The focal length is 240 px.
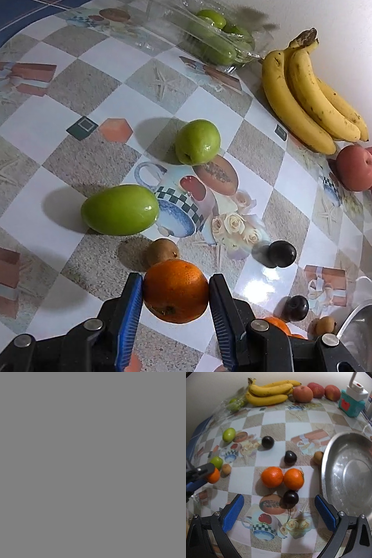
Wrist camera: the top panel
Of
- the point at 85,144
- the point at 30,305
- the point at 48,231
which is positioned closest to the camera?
the point at 30,305

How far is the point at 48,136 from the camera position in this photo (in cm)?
18.7

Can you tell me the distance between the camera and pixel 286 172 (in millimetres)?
277

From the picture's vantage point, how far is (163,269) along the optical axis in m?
0.113

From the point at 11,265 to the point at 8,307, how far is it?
0.110 feet

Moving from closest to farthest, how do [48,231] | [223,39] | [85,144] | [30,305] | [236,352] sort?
[236,352] → [30,305] → [48,231] → [85,144] → [223,39]

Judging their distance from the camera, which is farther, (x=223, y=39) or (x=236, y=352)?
(x=223, y=39)

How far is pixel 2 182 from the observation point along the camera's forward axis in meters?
0.158

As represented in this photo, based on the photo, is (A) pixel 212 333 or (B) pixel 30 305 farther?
(A) pixel 212 333

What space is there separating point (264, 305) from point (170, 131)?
195 millimetres

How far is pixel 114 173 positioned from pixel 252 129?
0.175 metres

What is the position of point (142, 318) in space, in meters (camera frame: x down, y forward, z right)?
(0.100, 0.160, -0.032)

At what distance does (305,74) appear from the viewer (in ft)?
0.903

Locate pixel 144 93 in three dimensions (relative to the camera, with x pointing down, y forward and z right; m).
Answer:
(-0.100, 0.243, -0.043)

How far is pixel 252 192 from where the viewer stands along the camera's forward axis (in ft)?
0.808

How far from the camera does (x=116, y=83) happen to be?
23.5 centimetres

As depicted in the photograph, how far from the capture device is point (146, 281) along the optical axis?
0.370 ft

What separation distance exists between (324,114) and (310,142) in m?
0.050

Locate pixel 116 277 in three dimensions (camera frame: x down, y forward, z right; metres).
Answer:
(0.069, 0.166, -0.052)

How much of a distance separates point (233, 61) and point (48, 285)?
33.5 cm

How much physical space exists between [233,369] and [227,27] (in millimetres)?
433

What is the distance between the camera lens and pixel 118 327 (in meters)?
0.067

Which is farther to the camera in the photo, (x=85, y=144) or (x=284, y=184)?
(x=284, y=184)
